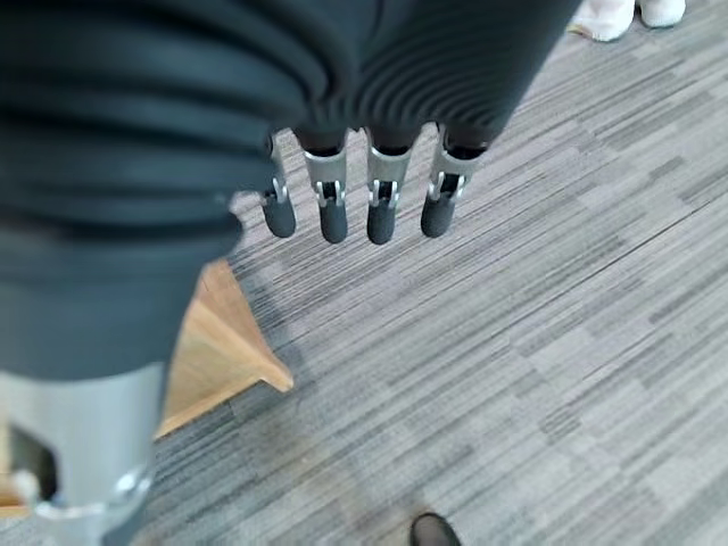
Prompt: For this image, determine the depth of the spot at pixel 565,87. Report lengths in cm.
Response: 88.2 cm.

Prompt: For this image, determine the depth of the spot at pixel 457,179. Report lengths in cm.
Response: 14.4 cm.

Prompt: For this image, determine the depth of the spot at pixel 496,278. Report lengths in cm.
Response: 67.6 cm.

Prompt: For this image, determine the depth of the spot at pixel 352,445. Report lengths in cm.
Response: 57.7 cm.

Prompt: For this image, determine the depth of the spot at pixel 673,386. Report lengths in cm.
Response: 57.4 cm.

Prompt: For this image, determine the depth of the spot at pixel 445,102. Report lengths in cm.
Response: 9.1 cm.

